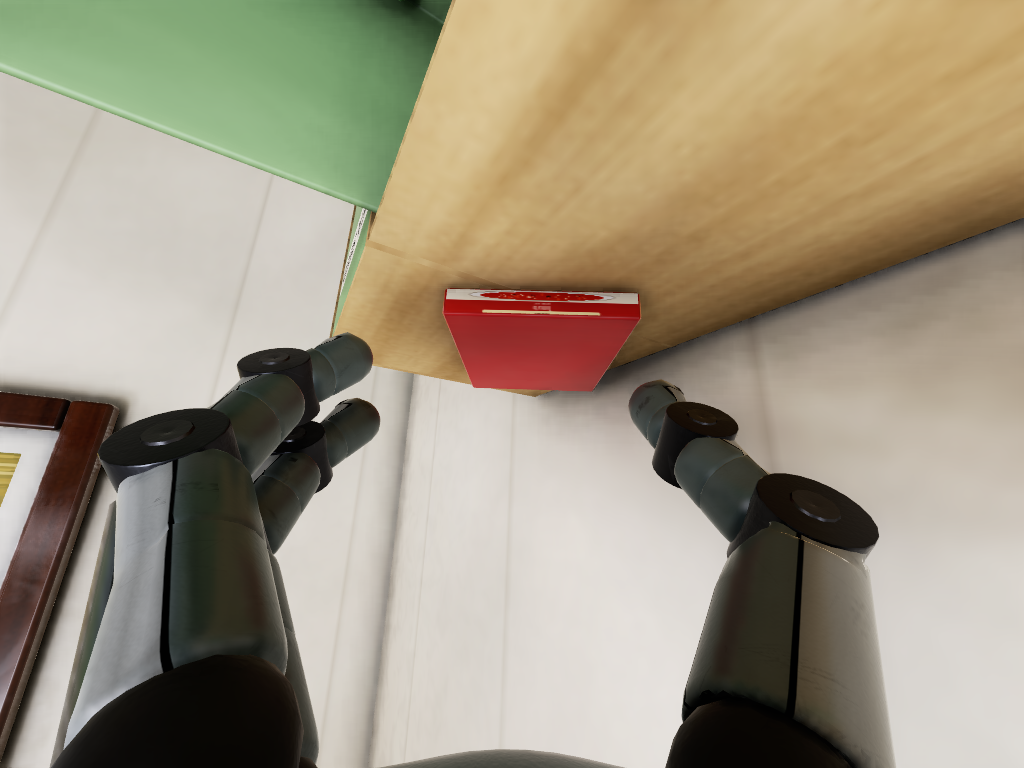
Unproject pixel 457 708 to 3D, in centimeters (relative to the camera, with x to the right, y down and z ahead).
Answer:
(-4.6, 27.4, 32.6)

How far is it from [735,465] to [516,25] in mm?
97

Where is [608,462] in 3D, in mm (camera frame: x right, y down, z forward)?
(56, 46, 225)

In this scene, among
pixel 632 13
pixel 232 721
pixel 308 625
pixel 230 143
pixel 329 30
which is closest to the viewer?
pixel 232 721

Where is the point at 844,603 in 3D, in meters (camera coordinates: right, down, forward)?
(0.049, 0.032, 0.056)

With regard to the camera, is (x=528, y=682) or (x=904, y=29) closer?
(x=904, y=29)

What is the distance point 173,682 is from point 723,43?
0.11 m

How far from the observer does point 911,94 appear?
75mm

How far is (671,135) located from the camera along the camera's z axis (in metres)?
0.09

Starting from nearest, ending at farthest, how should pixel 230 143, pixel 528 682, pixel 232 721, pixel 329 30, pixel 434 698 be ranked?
pixel 232 721
pixel 230 143
pixel 329 30
pixel 528 682
pixel 434 698

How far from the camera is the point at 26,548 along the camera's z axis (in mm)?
378

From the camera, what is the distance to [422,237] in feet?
0.40

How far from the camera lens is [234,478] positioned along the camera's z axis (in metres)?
0.06

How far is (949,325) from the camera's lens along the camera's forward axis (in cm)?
11.5

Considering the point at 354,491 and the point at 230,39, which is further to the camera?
the point at 354,491

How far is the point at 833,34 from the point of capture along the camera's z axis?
0.216ft

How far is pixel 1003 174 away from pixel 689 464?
0.10 meters

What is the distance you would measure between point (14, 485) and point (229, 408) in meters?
0.56

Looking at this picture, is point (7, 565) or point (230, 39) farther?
point (7, 565)

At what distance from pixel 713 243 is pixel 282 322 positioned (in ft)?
1.98

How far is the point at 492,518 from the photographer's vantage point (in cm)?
33.2

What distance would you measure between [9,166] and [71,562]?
0.47 metres

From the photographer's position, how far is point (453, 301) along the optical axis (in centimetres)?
14.7
